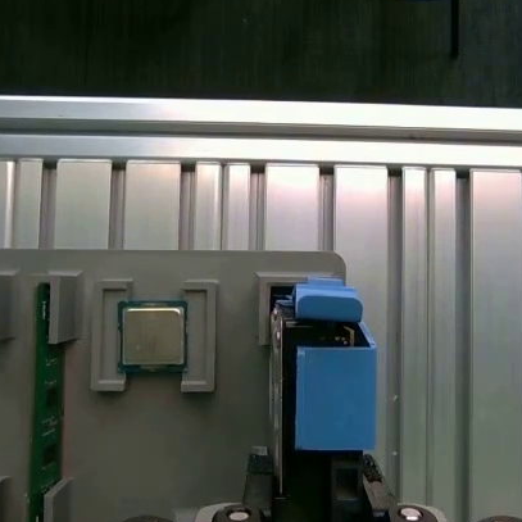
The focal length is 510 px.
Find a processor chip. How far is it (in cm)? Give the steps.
Position in the image: (151, 326)
Endpoints: (152, 302), (152, 370)
Size in pixels = 370 - 302 = 68 px
Actual size ≈ 3.5 cm
Distance = focal length × actual size / size in pixels = 510 × 3.5 / 68 = 26.2 cm
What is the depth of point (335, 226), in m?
0.289
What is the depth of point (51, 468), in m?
0.260
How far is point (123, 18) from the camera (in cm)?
112.1
